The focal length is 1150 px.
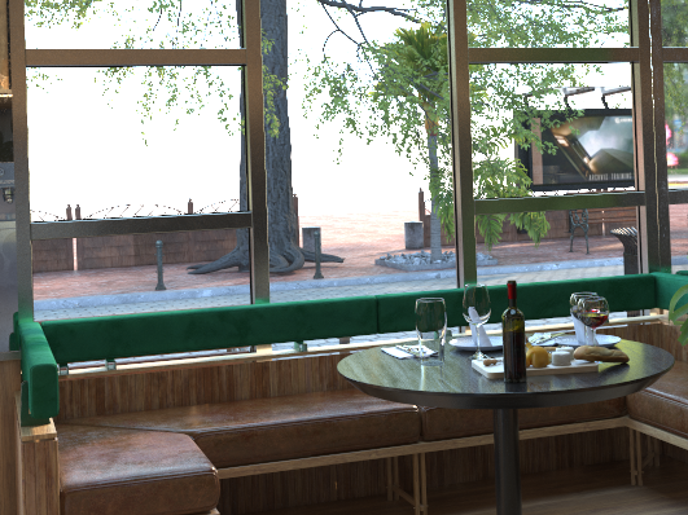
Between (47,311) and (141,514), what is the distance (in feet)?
4.38

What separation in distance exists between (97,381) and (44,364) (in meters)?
1.07

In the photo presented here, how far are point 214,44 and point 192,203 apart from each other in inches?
27.0

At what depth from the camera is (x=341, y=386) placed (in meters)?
4.95

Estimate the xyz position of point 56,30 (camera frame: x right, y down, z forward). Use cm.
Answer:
(-118, -93, 469)

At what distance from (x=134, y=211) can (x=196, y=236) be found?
0.28 meters

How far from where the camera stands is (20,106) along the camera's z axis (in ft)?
15.1

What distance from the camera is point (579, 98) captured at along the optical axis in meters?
5.43

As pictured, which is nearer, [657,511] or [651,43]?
[657,511]

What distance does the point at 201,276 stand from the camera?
494 centimetres

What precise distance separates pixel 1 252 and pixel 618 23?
305 centimetres

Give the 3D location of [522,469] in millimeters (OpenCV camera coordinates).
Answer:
(803, 939, 5235)

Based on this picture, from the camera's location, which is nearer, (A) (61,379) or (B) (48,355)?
(B) (48,355)

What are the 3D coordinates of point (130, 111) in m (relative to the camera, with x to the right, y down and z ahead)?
(-0.89, -0.61, 4.80)

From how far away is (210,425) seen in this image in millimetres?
4356

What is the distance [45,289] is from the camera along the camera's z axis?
4.75m

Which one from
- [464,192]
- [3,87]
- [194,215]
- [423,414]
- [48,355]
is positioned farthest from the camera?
[464,192]

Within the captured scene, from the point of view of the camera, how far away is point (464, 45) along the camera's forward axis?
5167 mm

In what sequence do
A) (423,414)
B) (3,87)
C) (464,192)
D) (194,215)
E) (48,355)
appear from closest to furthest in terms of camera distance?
(48,355)
(3,87)
(423,414)
(194,215)
(464,192)

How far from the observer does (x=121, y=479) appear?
12.1ft

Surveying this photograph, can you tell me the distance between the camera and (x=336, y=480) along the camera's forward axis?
16.3 ft

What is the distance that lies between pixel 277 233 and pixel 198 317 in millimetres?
538

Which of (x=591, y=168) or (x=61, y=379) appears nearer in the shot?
(x=61, y=379)
